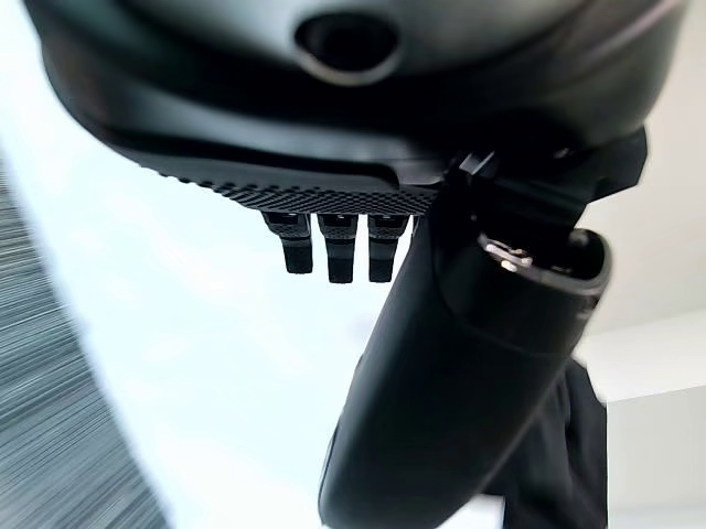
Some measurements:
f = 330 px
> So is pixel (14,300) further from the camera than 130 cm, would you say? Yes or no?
no
